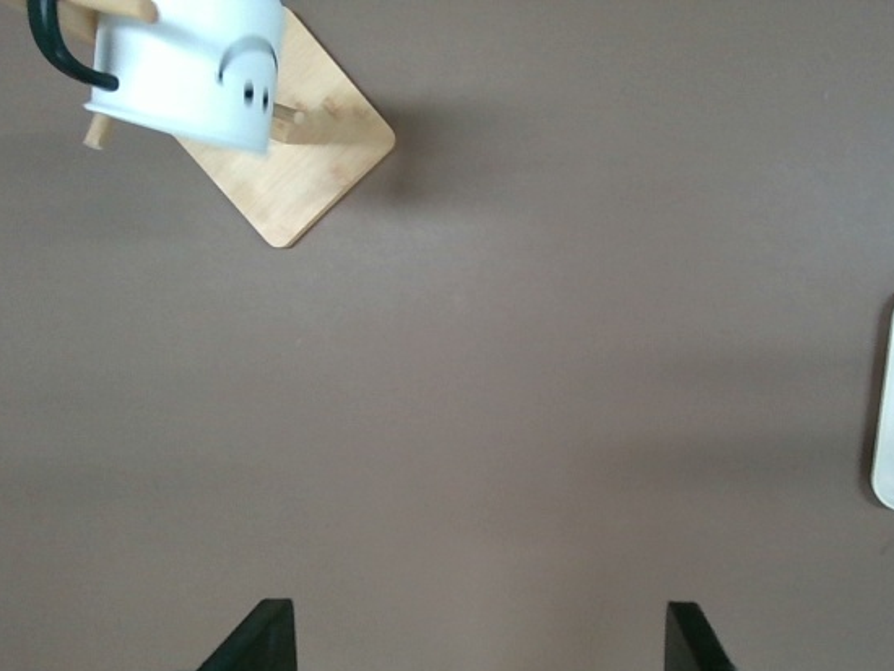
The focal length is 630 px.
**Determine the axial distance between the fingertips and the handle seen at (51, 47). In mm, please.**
144

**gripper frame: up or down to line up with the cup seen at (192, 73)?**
up

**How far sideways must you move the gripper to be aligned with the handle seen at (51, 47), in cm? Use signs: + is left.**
+20.7

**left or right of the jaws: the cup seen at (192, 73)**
left

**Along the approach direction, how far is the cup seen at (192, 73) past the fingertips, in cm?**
16.5

